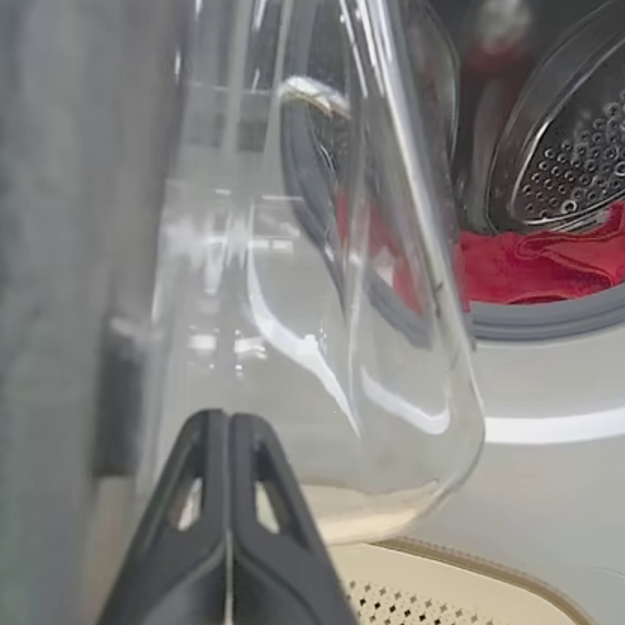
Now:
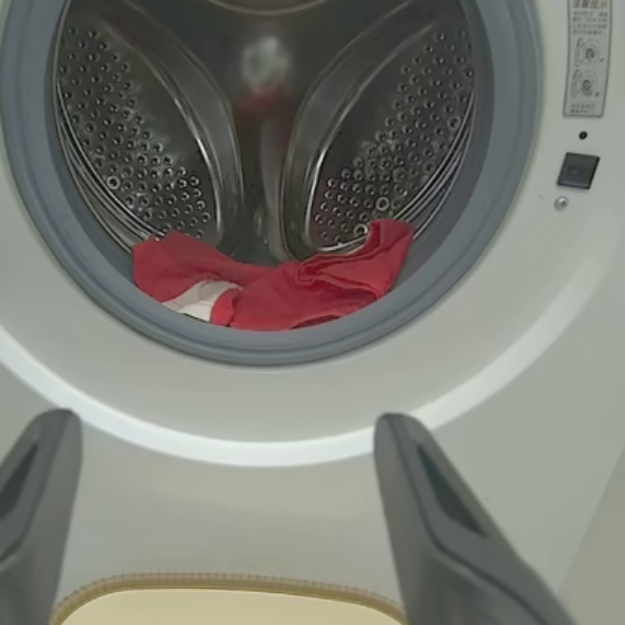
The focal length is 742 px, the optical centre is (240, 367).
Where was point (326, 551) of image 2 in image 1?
[498, 531]
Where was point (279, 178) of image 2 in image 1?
[494, 141]
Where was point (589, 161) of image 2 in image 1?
out of view
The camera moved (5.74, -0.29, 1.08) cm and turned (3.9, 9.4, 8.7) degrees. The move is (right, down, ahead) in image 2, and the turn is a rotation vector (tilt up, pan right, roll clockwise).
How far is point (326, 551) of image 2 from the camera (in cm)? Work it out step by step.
In image 1: (498, 531)
Lens distortion: small
With the camera's turn undone = (498, 531) rotated by (-3.9, -9.4, -8.7) degrees = (396, 545)
Disparity in x = 396 - 326 = 70 px
Pixels from centre = 396 - 240 = 156 px
Depth = (focal length * move right - pixels from centre * move ahead) / disparity = (742 * 5.74 - 156 * 1.08) / 70 = (4259.08 - 168.48) / 70 = 4090.6 / 70 = 58.4 cm
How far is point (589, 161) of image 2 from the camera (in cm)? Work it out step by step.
In image 1: out of view, so can't triangulate
Depth: about 45.0 cm
